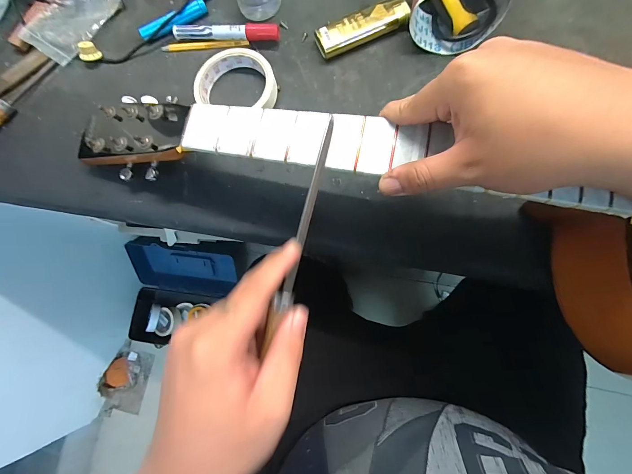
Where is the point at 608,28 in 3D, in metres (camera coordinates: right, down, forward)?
(0.321, -0.229, 0.314)

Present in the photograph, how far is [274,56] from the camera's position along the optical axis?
13.69 inches

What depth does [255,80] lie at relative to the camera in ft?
1.141

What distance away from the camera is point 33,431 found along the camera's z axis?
820 mm

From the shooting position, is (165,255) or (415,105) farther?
(165,255)

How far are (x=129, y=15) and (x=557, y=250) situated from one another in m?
0.573

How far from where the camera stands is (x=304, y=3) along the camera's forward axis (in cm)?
36.2

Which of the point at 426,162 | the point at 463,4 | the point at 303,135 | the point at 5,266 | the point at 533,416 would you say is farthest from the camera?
the point at 5,266

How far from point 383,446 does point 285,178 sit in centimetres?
29.9

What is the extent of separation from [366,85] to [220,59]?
0.171m

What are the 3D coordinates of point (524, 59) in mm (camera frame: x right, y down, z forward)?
(112, -95, 154)

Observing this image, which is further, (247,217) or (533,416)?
(533,416)

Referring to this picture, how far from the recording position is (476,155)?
0.172 m

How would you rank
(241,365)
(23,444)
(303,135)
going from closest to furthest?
(241,365)
(303,135)
(23,444)

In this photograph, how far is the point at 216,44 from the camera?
358 mm

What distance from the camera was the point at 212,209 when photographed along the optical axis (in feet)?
1.031

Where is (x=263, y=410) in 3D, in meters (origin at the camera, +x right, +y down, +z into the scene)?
(-0.031, 0.101, 0.167)

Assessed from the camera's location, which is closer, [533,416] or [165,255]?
[533,416]

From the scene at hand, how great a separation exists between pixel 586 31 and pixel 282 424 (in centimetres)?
48.6

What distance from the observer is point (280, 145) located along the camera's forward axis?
0.796 ft

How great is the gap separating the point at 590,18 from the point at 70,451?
154.1 cm

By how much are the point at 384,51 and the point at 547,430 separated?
54.8cm

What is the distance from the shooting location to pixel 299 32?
35.5 cm
